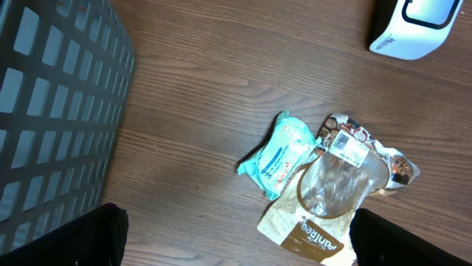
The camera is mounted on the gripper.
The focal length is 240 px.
### What is the projected distance from the fingertips to the white barcode label along the approach direction?
246 mm.

### What lateral offset do the fingertips have to make up to be aligned with the white barcode label?
169 mm right.

### To center the gripper on the teal packet, go left or right?
Right.

### Please estimate how far the teal packet lies ahead of the gripper tips along its pointing axis.
226 mm.

